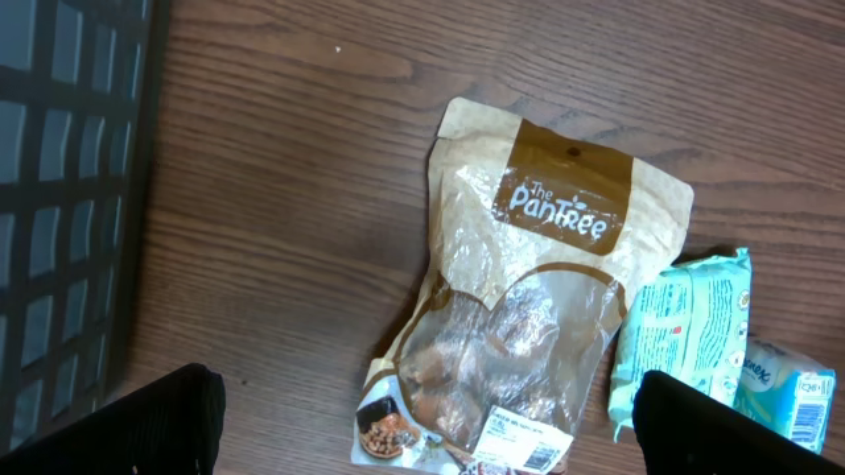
Does aligning the hand with the tan-and-brown snack pouch involve moving right?
=> yes
Along the hand's own axes, what displacement gets it to the white label at (523, 443)? Give it in centimeters. Digits only. Count right and down and forward as positive.
=> 5.9, 14.4, 10.0
from the fingertips, is the teal packet at (684, 325) under 10 centimetres away
=> no
Moving forward 20 centimetres along where it's aimed, does the hand stay short of the tan-and-brown snack pouch?
=> no
